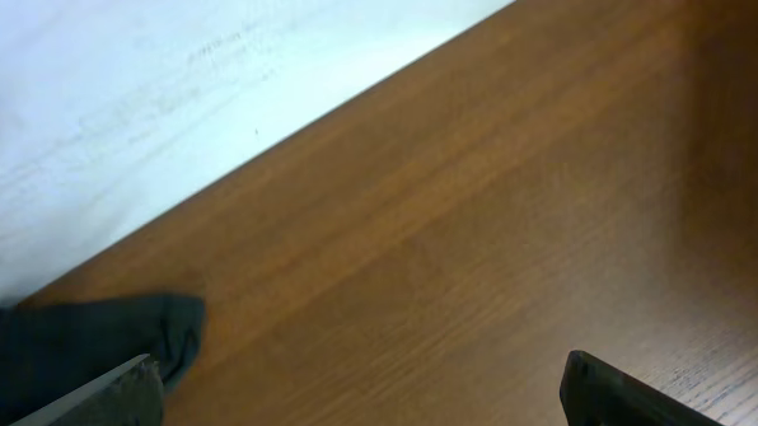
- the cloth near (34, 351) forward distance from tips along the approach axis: 0.181 m
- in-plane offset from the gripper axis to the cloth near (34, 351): 0.266 m to the left, then 0.161 m down
